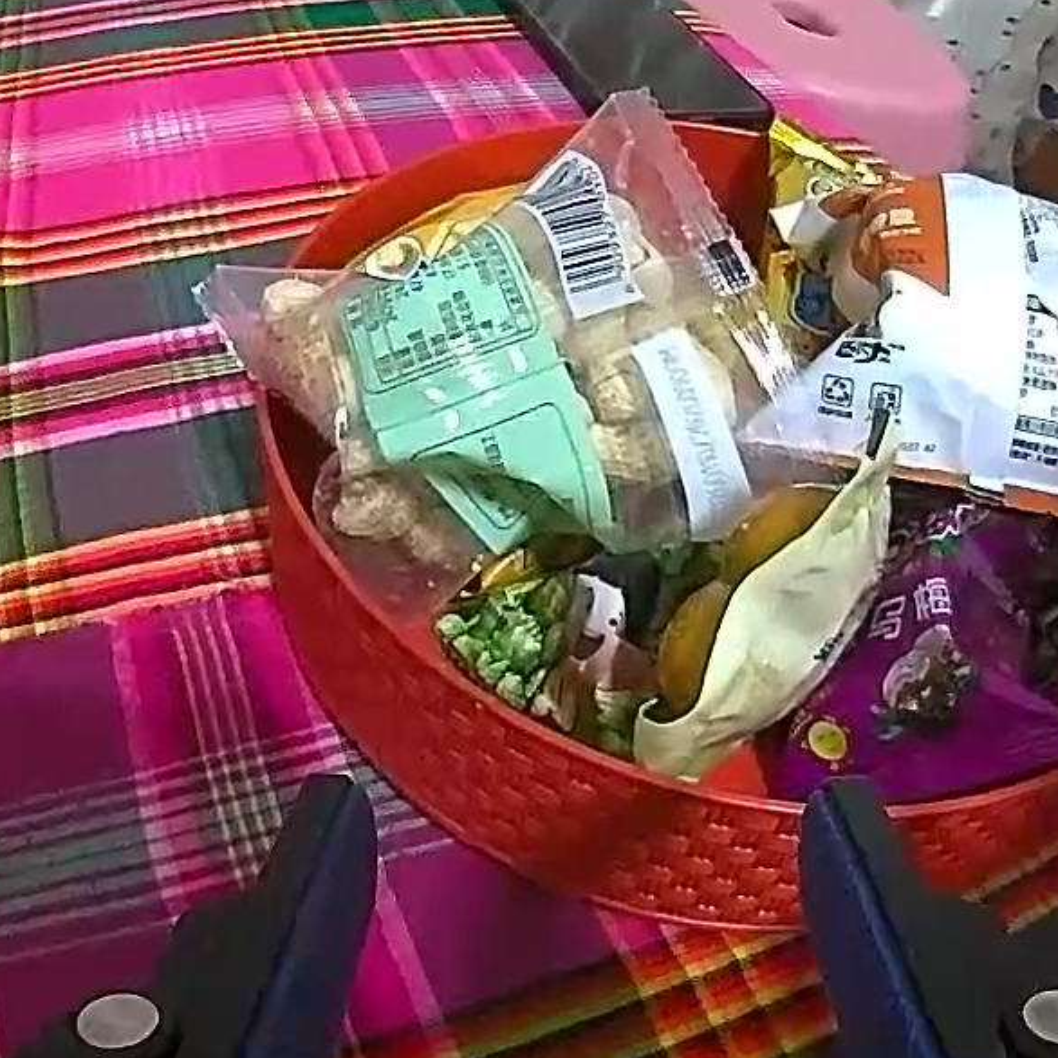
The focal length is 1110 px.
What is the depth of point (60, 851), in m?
0.192
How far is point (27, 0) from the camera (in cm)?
46.4
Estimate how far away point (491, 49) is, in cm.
45.8
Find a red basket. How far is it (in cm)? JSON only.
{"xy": [569, 815], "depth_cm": 17.5}
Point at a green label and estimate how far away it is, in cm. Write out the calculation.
Pixel: (470, 399)
Endpoints: (376, 444), (564, 370)
Apparent span = sqrt((564 - 376)^2 + (444 - 370)^2) = 202 px
True span ≈ 3.2 cm
Distance = focal length * true span / apparent span = 1110 * 3.2 / 202 = 17.6 cm
